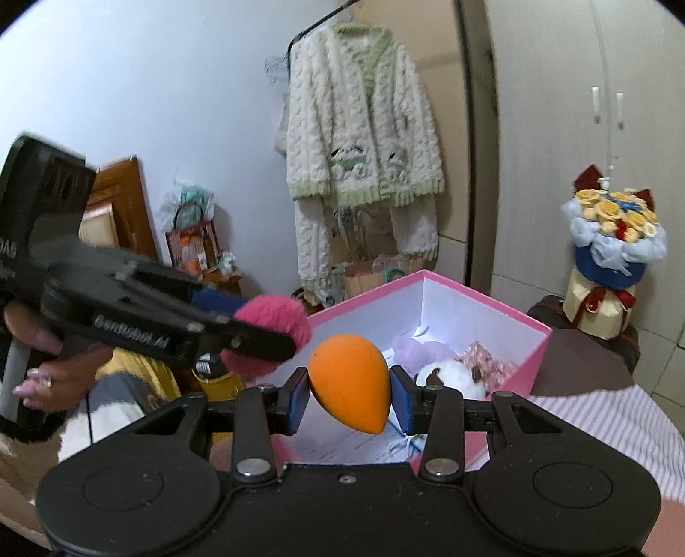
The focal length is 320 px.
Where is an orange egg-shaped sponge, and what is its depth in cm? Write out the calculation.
Position in the image: (348, 370)
Edges: (349, 334), (349, 426)
Apparent span = 426 − 334 = 92 px
True span ≈ 4.1 cm
Distance from the camera = focal length × true span / apparent span = 320 × 4.1 / 92 = 14.3 cm
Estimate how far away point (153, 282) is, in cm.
18.8
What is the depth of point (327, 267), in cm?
112.6
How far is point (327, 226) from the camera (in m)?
1.073
